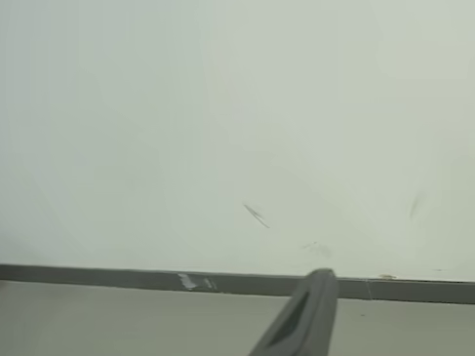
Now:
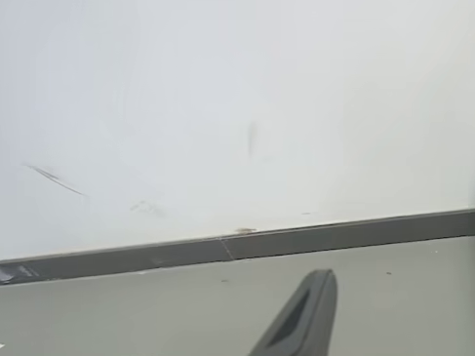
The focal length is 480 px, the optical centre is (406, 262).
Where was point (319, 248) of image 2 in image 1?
[444, 300]
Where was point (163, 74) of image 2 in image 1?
[361, 153]
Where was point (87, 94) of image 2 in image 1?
[301, 160]
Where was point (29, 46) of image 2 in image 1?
[272, 123]
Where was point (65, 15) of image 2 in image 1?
[306, 106]
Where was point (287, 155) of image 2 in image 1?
[437, 222]
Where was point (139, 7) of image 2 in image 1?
[359, 107]
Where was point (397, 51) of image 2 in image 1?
out of view
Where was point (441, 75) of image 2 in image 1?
out of view
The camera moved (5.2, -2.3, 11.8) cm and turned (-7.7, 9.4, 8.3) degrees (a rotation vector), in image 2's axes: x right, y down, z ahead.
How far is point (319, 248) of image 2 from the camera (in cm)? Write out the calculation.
In image 1: (444, 300)
Lens distortion: small
With the camera's turn undone = (444, 300) rotated by (7.7, -9.4, -8.3) degrees = (366, 235)
Parallax in x = 366 - 319 = 47 px
Pixels from centre = 366 - 406 = -40 px
Depth = (focal length * move right - pixels from centre * move ahead) / parallax = (480 * 5.2 - (-40) * 11.8) / 47 = (2496 - (-472)) / 47 = 2968 / 47 = 63.1 cm
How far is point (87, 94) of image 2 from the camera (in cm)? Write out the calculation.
In image 1: (301, 160)
Lens distortion: too large to triangulate
Depth ≈ 46.2 cm
